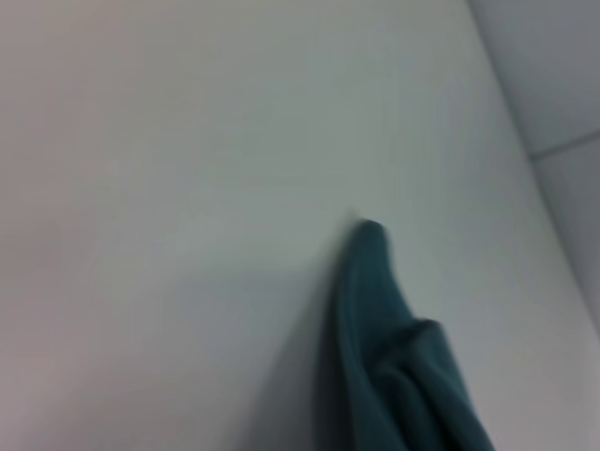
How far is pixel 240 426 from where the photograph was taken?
0.684ft

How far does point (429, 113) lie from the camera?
1.740 feet

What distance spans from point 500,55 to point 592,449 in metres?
0.527

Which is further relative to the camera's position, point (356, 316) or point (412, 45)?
point (412, 45)

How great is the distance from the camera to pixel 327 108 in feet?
1.140

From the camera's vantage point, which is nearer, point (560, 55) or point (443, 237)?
point (443, 237)

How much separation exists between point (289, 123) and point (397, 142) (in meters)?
0.147

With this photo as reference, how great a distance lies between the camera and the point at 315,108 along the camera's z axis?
13.14 inches

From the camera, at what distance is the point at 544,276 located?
2.392 feet

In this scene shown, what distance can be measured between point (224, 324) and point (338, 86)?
0.660 ft

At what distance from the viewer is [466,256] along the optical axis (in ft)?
1.606

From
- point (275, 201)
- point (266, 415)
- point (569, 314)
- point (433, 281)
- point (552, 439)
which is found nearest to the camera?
point (266, 415)

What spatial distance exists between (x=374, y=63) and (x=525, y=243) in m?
0.346

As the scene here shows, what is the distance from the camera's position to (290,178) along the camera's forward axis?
285 millimetres

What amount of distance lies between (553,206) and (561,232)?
0.133ft

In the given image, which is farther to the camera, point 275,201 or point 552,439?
point 552,439

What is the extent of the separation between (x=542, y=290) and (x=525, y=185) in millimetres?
179

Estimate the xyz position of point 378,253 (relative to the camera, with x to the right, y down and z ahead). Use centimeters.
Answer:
(4.3, 1.5, 34.3)

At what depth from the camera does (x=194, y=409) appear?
194 millimetres

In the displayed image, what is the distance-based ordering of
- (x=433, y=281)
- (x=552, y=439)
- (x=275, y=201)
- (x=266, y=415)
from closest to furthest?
(x=266, y=415) < (x=275, y=201) < (x=433, y=281) < (x=552, y=439)

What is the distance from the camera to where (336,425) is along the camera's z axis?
0.849 ft

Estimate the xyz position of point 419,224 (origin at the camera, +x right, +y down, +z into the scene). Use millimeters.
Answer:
(80, 0, 420)

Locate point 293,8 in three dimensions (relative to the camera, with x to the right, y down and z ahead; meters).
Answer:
(-0.004, -0.122, 0.356)
